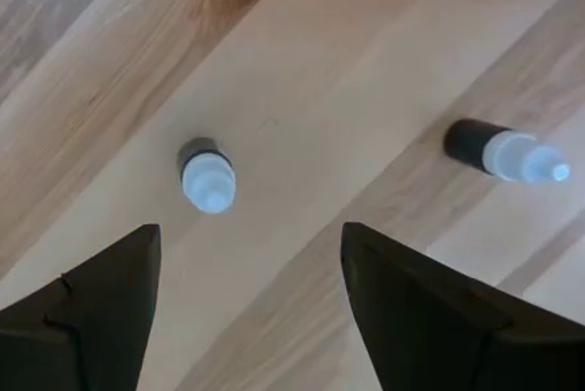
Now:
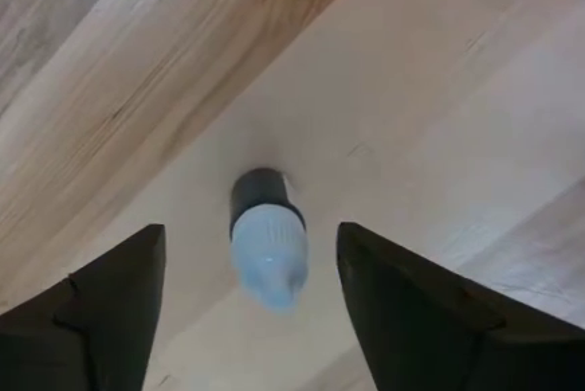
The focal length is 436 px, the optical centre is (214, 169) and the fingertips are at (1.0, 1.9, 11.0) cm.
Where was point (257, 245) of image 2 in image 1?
[200, 182]
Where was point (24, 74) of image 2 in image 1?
[20, 72]
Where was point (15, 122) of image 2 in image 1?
[11, 109]
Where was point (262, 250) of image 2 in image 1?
[203, 182]
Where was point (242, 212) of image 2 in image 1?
[187, 162]
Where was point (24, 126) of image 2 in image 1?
[19, 112]
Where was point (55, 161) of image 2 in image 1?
[44, 138]
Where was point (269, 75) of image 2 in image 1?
[202, 69]
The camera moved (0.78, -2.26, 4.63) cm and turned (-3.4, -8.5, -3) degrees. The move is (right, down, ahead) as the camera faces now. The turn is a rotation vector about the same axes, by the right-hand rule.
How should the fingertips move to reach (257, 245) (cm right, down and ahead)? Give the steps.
In image 1: (200, 182)
Lens distortion: small
Without the rotation = (200, 182) rotated by (3.4, 8.5, 3) degrees = (265, 157)
Parallax in y = 157 - 245 = -88 px
Pixels from centre = 157 - 169 = -12 px
Depth = (focal length * move down - pixels from centre * move ahead) / parallax = (436 * (-2.26) - (-12) * 4.63) / (-88) = (-985.36 - (-55.56)) / (-88) = -929.8 / (-88) = 10.6 cm
Right of the camera = (x - centre x) * depth / focal length = (257 - 214) * 10.6 / 436 = 1.0 cm
Down from the camera = (y - centre y) * depth / focal length = (245 - 169) * 10.6 / 436 = 1.8 cm
From the fingertips = (right, down, depth) - fingertips = (1.0, 1.8, 10.6) - (1.0, 1.9, 11.0) = (0.0, -0.1, -0.4) cm
Between the fingers? yes
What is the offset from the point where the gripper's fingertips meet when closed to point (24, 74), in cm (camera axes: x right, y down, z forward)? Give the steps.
In image 1: (20, 72)
Lens distortion: small
Without the rotation = (20, 72) rotated by (3.4, 8.5, 3) degrees = (97, 42)
Parallax in x = 97 - 24 = 73 px
Pixels from centre = 97 - 214 = -117 px
Depth = (focal length * move right - pixels from centre * move ahead) / parallax = (436 * 0.78 - (-117) * 4.63) / 73 = (340.08 - (-541.71)) / 73 = 881.79 / 73 = 12.1 cm
Right of the camera = (x - centre x) * depth / focal length = (24 - 214) * 12.1 / 436 = -5.3 cm
Down from the camera = (y - centre y) * depth / focal length = (74 - 169) * 12.1 / 436 = -2.6 cm
From the fingertips = (right, down, depth) - fingertips = (-5.3, -2.6, 12.1) - (1.0, 1.9, 11.0) = (-6.3, -4.5, 1.1) cm
Between the fingers? no
